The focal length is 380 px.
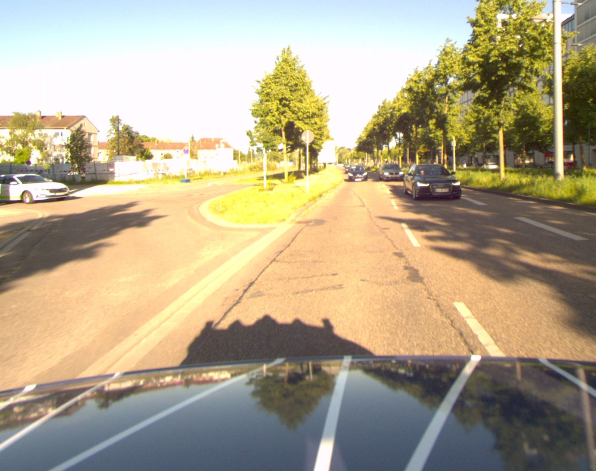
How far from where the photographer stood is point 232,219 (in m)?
11.6

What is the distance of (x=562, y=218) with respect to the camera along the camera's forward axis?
383 inches

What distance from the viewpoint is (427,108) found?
29.3 m

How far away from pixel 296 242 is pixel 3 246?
21.6 ft

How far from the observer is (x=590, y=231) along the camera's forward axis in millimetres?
7904

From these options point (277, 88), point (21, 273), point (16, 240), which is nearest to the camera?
point (21, 273)

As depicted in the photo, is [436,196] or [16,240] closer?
[16,240]

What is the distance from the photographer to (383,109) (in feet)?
151

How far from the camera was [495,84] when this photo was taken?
1640 centimetres

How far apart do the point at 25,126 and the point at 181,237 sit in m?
79.3

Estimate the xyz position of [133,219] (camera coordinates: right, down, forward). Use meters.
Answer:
(-5.29, -0.64, 13.45)

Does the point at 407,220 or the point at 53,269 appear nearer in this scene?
the point at 53,269

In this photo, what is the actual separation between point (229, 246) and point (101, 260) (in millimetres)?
2330

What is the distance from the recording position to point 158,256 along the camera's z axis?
783 centimetres

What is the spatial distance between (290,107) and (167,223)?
60.1ft

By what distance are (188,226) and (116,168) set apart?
84.9ft

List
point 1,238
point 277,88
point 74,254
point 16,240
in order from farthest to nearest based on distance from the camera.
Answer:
point 277,88 > point 1,238 > point 16,240 > point 74,254

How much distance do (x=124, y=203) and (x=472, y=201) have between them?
15.6 metres

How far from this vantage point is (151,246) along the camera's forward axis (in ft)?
29.2

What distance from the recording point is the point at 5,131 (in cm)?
7006

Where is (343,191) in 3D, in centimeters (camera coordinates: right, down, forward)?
(271, -251, 2158)

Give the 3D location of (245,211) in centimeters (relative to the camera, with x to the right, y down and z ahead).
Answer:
(-165, -83, 1294)

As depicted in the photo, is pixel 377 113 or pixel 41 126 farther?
pixel 41 126
